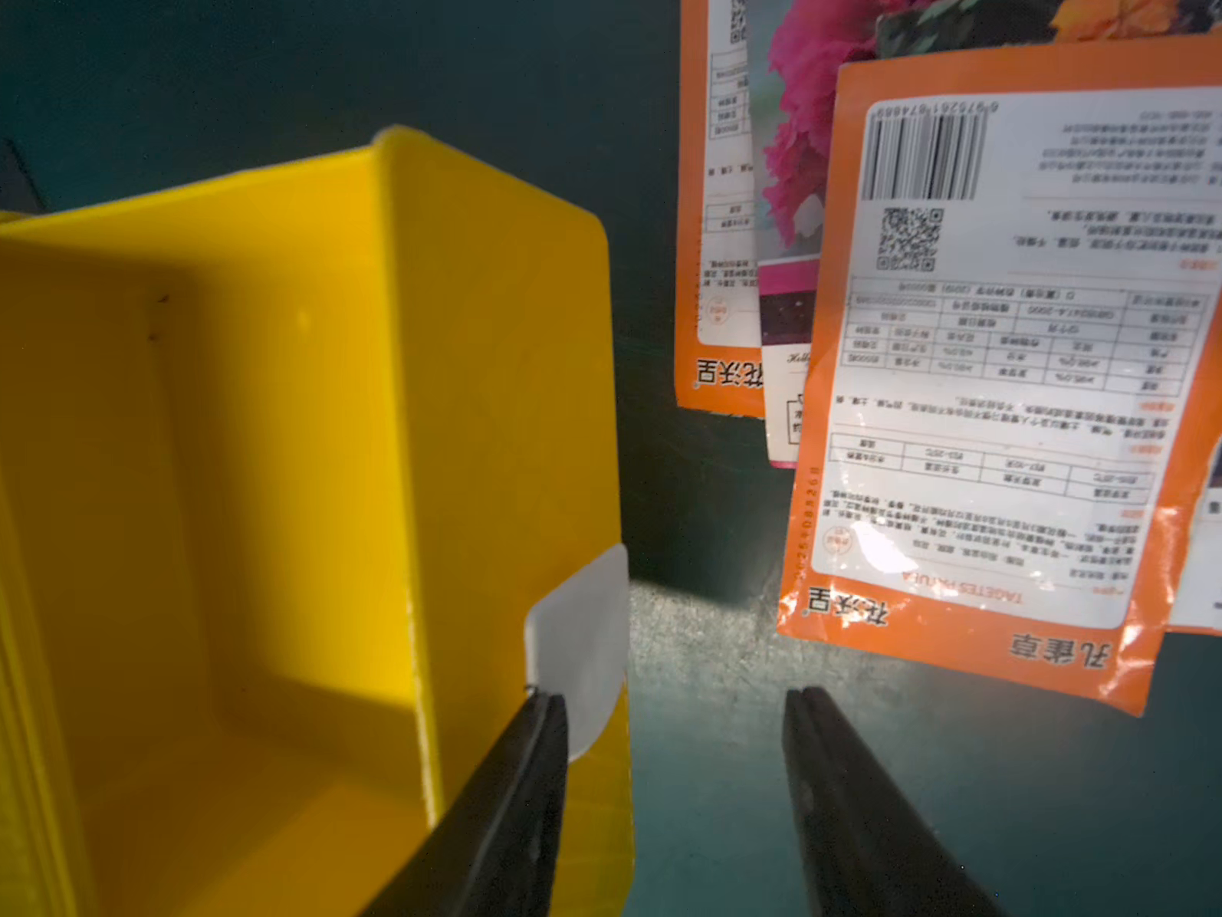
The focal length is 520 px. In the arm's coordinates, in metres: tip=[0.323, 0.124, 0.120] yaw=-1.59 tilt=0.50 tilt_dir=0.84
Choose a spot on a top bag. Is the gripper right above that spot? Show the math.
Top bag: pixel (1003, 359)
Spot straight below the gripper: (782, 554)
Gap right in the image ~ 0.063 m
Gap up in the image ~ 0.065 m
Image right, in the arm's axes = (cos(yaw), sin(yaw)) = (cos(-1.59), sin(-1.59)) = (-0.019, -1.000)
Image up, in the arm's axes = (-sin(yaw), cos(yaw)) = (1.000, -0.019)
Move = gap right * image right + gap up * image up = 0.063 * (-0.019, -1.000) + 0.065 * (1.000, -0.019) = (0.064, -0.064) m
Target = tip + move = (0.323, 0.124) + (0.064, -0.064) = (0.387, 0.060) m
Length of the move = sqrt(0.064**2 + (-0.064)**2) = 0.091 m
Lined up (within 0.02 m)? 0.091 >= 0.02, so no
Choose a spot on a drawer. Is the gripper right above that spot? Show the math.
Drawer: pixel (247, 478)
Spot straight below the gripper: (782, 554)
Gap right in the image ~ -0.186 m
Gap up in the image ~ 0.022 m
Image right, in the arm's axes = (cos(yaw), sin(yaw)) = (cos(-1.59), sin(-1.59)) = (-0.019, -1.000)
Image up, in the arm's axes = (-sin(yaw), cos(yaw)) = (1.000, -0.019)
Move = gap right * image right + gap up * image up = -0.186 * (-0.019, -1.000) + 0.022 * (1.000, -0.019) = (0.026, 0.186) m
Target = tip + move = (0.323, 0.124) + (0.026, 0.186) = (0.349, 0.310) m
Length of the move = sqrt(0.026**2 + 0.186**2) = 0.188 m
Lined up (within 0.02 m)? 0.188 >= 0.02, so no
